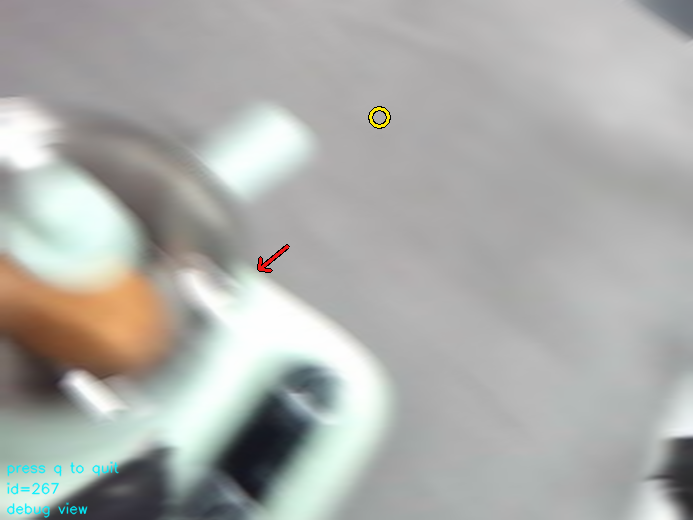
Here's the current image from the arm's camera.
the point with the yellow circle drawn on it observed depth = 26 inches
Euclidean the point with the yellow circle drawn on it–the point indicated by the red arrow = 7 inches
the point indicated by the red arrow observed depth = 22 inches
